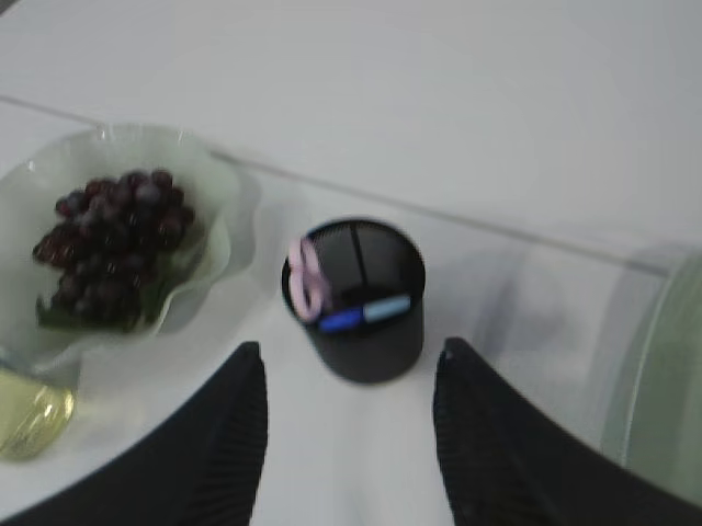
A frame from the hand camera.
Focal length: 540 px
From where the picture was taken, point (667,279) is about 38.6 cm away.
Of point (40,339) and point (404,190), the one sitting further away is point (404,190).
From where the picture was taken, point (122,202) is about 40.0 cm away.
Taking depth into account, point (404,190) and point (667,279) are 20.7 cm apart.
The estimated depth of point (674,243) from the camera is 40.0 cm.
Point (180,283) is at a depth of 43.5 cm.
